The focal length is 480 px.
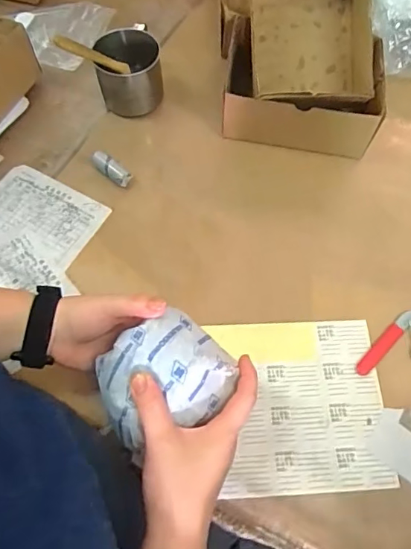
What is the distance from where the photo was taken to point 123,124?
25.69 inches

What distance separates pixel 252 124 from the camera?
2.110ft

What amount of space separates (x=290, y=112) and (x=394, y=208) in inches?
7.46

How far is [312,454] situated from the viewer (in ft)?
1.662

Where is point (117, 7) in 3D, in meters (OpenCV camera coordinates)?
(-0.153, -0.458, 0.759)

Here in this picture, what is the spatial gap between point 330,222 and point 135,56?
35.7cm

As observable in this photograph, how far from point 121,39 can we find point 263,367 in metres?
0.465

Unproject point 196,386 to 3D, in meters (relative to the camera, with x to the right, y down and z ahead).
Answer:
(-0.006, 0.083, 0.399)

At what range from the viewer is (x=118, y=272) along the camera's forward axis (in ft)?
1.918

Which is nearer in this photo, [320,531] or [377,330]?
[320,531]

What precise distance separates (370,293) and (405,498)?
0.657ft

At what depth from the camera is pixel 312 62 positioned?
62.1 centimetres

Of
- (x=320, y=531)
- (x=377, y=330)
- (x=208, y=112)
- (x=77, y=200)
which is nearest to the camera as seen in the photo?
(x=320, y=531)

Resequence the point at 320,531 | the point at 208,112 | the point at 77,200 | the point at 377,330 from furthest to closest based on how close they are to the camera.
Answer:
1. the point at 208,112
2. the point at 77,200
3. the point at 377,330
4. the point at 320,531

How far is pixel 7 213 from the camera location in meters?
0.603

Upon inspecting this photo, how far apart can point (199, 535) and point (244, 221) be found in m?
0.342

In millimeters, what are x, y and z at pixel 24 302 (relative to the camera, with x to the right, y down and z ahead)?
(-157, 20, 439)

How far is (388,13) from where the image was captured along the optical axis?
631 millimetres

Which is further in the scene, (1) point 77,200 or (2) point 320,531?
(1) point 77,200

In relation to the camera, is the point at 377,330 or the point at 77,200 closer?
the point at 377,330

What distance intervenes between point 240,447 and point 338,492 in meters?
0.099

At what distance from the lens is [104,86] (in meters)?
0.607

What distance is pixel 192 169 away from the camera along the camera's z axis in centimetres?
62.3
